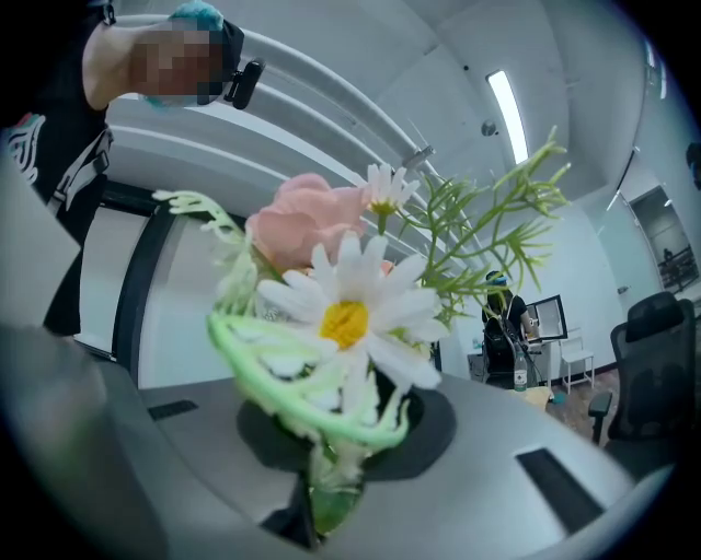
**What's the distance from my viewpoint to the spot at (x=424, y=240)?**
about 5.3 feet

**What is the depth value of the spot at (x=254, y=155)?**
about 2.4 feet

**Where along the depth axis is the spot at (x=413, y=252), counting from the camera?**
about 5.1 feet

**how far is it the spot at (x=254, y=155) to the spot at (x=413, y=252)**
about 4.9 feet

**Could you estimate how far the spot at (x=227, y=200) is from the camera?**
about 2.4 feet

